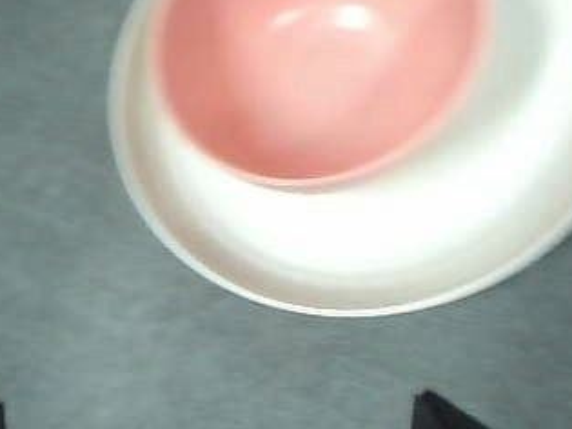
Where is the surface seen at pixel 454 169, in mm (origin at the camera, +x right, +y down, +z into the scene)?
(65, -17, 325)

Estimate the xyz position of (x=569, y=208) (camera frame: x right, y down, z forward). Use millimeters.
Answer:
(98, -2, 299)

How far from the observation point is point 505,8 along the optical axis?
34.4 centimetres

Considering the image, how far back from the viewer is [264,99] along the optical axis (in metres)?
0.346

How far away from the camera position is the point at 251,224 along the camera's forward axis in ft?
1.088

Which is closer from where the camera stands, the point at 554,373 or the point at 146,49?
the point at 554,373

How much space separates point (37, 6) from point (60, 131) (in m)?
0.070

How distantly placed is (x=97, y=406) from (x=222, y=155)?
0.113 meters

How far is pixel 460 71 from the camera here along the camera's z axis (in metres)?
0.292

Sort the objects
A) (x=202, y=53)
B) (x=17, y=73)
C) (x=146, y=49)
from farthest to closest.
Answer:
(x=17, y=73) → (x=146, y=49) → (x=202, y=53)

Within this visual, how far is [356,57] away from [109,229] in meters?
0.128

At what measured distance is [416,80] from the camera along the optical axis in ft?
1.075

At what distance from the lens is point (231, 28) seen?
339mm

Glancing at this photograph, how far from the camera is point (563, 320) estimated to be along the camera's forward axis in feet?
0.998

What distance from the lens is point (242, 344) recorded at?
32.1 centimetres

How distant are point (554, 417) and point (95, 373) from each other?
0.172m

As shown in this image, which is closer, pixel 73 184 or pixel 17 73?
pixel 73 184

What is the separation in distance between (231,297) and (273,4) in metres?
0.125

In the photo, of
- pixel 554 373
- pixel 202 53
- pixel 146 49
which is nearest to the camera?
pixel 554 373

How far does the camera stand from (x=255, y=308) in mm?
325

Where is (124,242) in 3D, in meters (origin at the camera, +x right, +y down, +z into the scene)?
(-0.069, 0.012, 0.343)

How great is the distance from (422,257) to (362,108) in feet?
0.223

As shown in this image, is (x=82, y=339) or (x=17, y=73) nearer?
(x=82, y=339)
